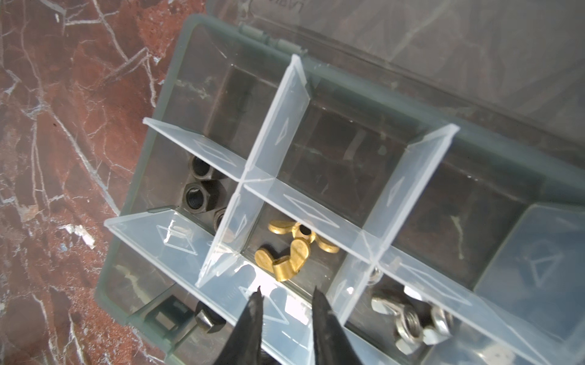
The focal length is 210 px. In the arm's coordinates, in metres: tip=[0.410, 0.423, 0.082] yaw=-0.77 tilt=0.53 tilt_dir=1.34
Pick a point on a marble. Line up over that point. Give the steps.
Marble: at (86, 53)
Spot straight below the gripper: (303, 261)
Gap right in the image ≈ -0.221 m
Gap up in the image ≈ 0.172 m
Image right, in the arm's axes = (cos(yaw), sin(yaw)) = (cos(-0.77), sin(-0.77)) = (0.718, -0.696)
Image up, in the arm's axes = (-sin(yaw), cos(yaw)) = (0.696, 0.718)
Move = gap right × image right + gap up × image up = -0.221 × (0.718, -0.696) + 0.172 × (0.696, 0.718) = (-0.039, 0.277) m
Goal = tip + move = (0.410, 0.423) + (-0.039, 0.277) = (0.371, 0.700) m
Distance to move = √((-0.039)² + 0.277²) = 0.280 m
Lined up already (within 0.02 m)? 0.280 ≥ 0.02, so no
